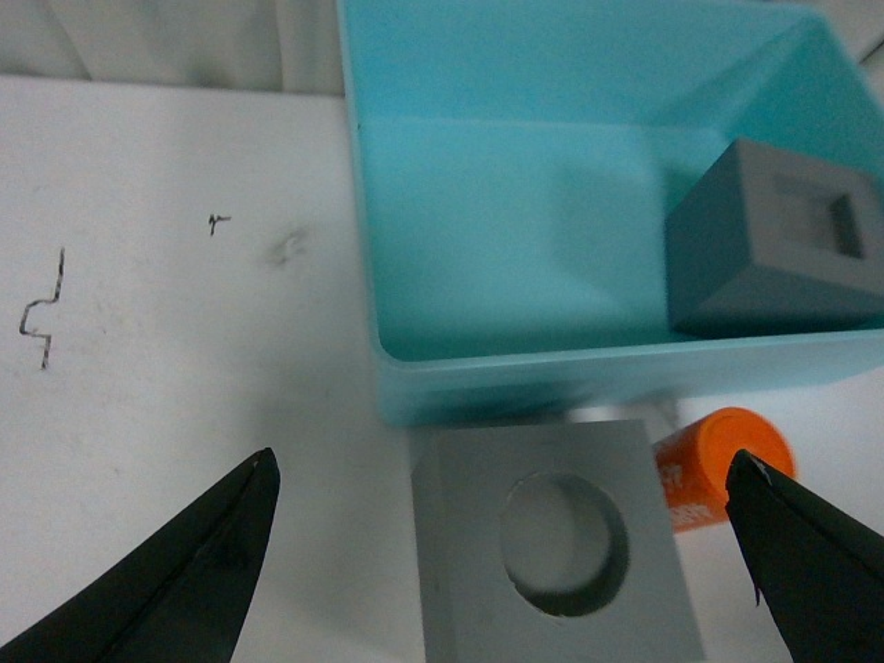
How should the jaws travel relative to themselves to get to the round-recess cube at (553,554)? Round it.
For the jaws to reach the round-recess cube at (553,554), they need to travel 3cm right, 10cm down and 6cm forward.
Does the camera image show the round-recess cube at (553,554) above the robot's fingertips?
No.
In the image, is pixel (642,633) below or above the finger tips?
In the image, pixel (642,633) is below the finger tips.
